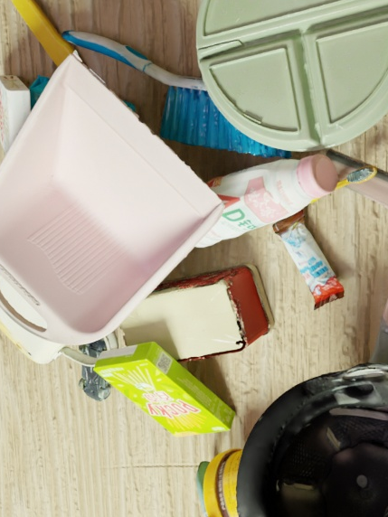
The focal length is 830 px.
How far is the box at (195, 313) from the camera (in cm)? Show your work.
Edge pixels: (117, 333), (267, 300)
Actual size ≈ 17.2 cm
Size in the image = √((267 - 117)² + (333 - 300)²) = 154 px
Distance = focal length × actual size / size in the image = 830 × 17.2 / 154 = 92.7 cm
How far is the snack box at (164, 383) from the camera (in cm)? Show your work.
Edge pixels: (116, 349), (213, 432)
Actual size ≈ 14.6 cm
Size in the image = √((213 - 116)² + (432 - 349)²) = 128 px
Distance = focal length × actual size / size in the image = 830 × 14.6 / 128 = 94.7 cm
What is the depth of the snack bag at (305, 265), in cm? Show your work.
Edge pixels: (287, 218), (331, 302)
Actual size ≈ 9.9 cm
Size in the image = √((331 - 287)² + (302 - 218)²) = 95 px
Distance = focal length × actual size / size in the image = 830 × 9.9 / 95 = 86.5 cm
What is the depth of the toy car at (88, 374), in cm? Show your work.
Edge pixels: (92, 342), (96, 401)
Actual size ≈ 7.5 cm
Size in the image = √((96 - 92)² + (401 - 342)²) = 59 px
Distance = focal length × actual size / size in the image = 830 × 7.5 / 59 = 105.5 cm
